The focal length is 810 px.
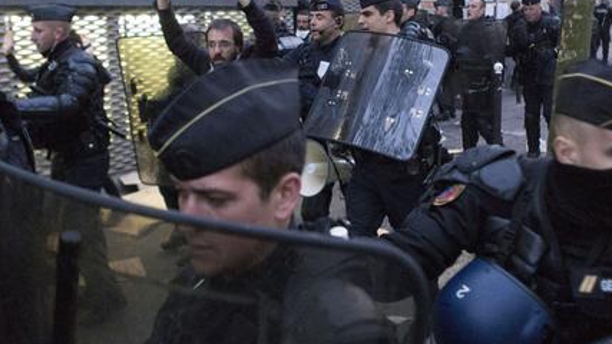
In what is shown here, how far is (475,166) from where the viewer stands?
212cm

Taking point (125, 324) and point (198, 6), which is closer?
point (125, 324)

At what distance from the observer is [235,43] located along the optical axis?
5.03 metres

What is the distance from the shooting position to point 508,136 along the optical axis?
10.7 m

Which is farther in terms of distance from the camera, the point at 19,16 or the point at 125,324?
the point at 19,16

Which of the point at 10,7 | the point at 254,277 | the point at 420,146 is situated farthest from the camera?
the point at 10,7

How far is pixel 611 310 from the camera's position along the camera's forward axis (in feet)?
6.13

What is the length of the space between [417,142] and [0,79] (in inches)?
183

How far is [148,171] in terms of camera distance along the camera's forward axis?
544 centimetres

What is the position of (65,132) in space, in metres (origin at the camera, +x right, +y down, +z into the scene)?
(-1.41, -0.23, 4.66)

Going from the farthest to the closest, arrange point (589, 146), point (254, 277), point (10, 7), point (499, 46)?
point (499, 46)
point (10, 7)
point (589, 146)
point (254, 277)

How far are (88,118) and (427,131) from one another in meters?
1.97

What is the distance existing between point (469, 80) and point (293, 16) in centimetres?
442

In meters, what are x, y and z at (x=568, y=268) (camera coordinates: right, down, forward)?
(0.62, 0.23, 1.92)

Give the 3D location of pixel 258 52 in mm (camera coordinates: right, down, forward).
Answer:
(-294, -744, 4981)

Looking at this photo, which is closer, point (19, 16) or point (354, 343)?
point (354, 343)

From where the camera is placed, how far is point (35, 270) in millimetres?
1187

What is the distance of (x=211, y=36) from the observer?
499cm

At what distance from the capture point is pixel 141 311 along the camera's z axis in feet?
3.49

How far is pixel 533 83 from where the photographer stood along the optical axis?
8634 mm

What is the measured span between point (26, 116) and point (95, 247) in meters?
3.56

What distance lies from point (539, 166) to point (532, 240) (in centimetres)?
25

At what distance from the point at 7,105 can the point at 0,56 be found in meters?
5.40
